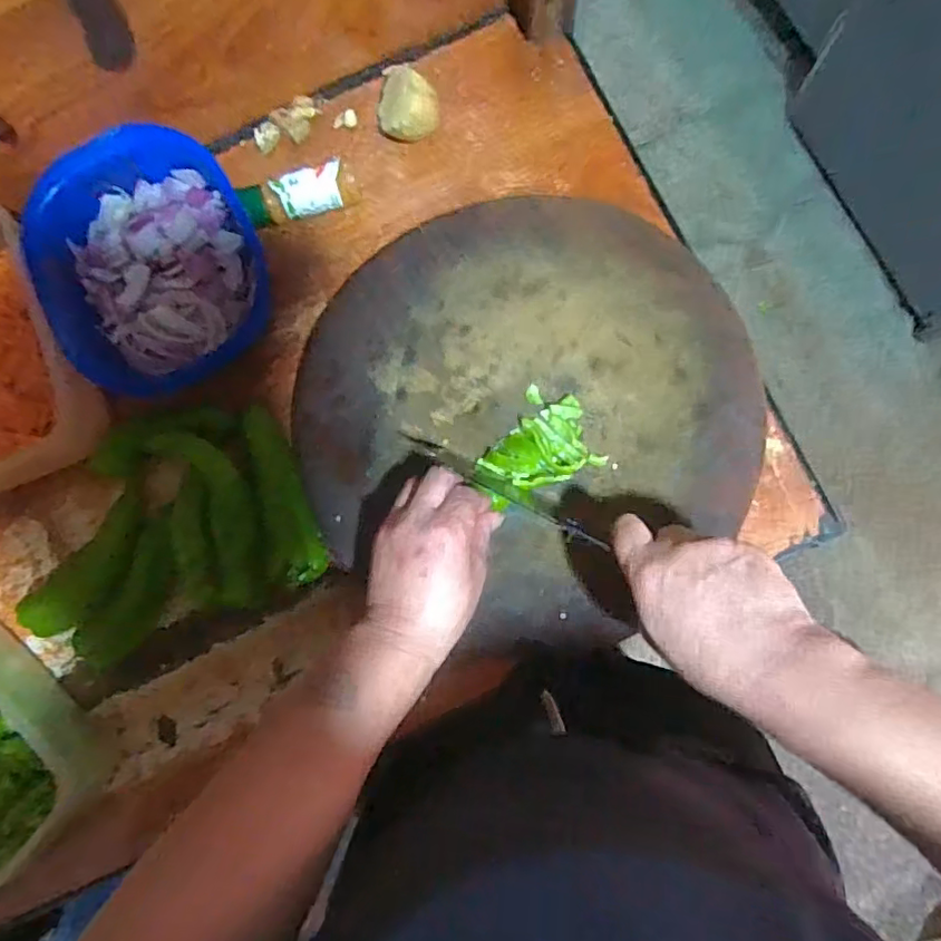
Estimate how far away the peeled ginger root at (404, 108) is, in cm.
54.9
